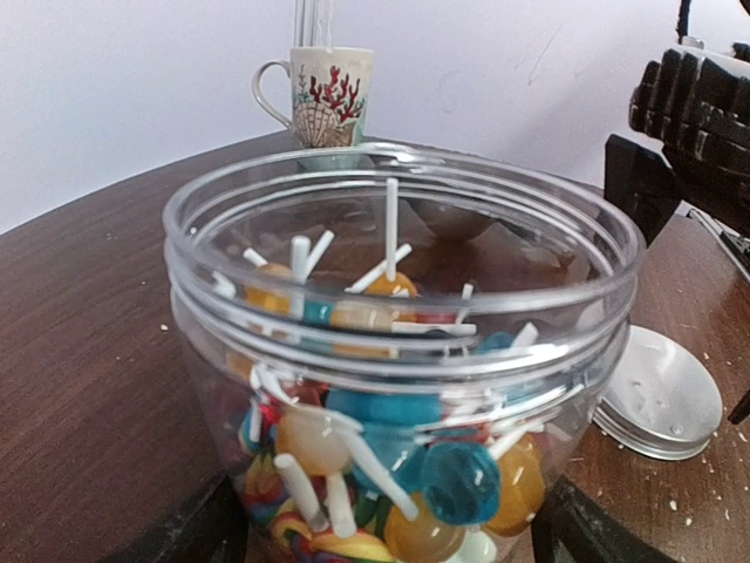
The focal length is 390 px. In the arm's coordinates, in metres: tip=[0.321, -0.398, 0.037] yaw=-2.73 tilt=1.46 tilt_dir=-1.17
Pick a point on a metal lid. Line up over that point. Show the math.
Metal lid: pixel (660, 407)
Spot straight below the gripper: (382, 538)
Offset right in the image ≈ 0.124 m
Offset up in the image ≈ 0.045 m
Image right, in the arm's axes = (cos(yaw), sin(yaw)) = (cos(-2.73), sin(-2.73)) = (-0.916, -0.400)
Image up, in the arm's axes = (-sin(yaw), cos(yaw)) = (0.400, -0.916)
Move = offset right · image right + offset up · image up = 0.124 · (-0.916, -0.400) + 0.045 · (0.400, -0.916) = (-0.096, -0.091) m
Target = tip + move = (0.321, -0.398) + (-0.096, -0.091) = (0.225, -0.489) m
Length of the move = √((-0.096)² + (-0.091)²) = 0.132 m
Lined up to begin with (within 0.02 m)? 0.132 ≥ 0.02, so no
